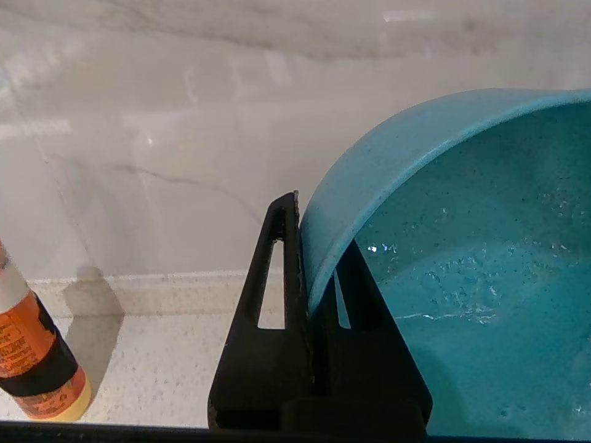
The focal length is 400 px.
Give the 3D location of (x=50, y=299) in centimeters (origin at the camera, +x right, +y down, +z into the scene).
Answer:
(-26.1, 8.3, 40.2)

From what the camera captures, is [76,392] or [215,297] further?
[215,297]

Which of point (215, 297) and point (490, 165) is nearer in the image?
point (490, 165)

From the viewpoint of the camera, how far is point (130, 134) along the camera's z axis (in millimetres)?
325

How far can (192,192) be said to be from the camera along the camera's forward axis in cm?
35.4

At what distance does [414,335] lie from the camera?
159 mm

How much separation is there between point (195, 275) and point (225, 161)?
128 millimetres

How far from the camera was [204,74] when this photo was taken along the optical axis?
305 mm

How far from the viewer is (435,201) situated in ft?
0.473

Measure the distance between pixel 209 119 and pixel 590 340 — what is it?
27.5cm

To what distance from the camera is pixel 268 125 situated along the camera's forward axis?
324 mm

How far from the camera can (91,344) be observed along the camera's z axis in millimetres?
376

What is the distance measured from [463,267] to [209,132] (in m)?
0.236

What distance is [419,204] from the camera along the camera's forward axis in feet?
0.473

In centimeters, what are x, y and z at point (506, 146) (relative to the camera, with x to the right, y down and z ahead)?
(6.5, -2.3, 13.1)

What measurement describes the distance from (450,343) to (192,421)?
25.1 cm

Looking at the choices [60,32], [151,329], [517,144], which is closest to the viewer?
[517,144]

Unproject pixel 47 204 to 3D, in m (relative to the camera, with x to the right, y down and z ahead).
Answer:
(-0.234, -0.016, 0.358)

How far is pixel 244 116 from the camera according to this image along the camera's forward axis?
0.320 meters

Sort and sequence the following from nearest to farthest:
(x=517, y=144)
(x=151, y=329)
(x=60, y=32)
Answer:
(x=517, y=144) → (x=60, y=32) → (x=151, y=329)

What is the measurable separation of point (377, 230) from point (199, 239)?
0.860 ft

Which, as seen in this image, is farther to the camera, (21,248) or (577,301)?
(21,248)

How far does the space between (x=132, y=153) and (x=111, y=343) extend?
0.622 feet
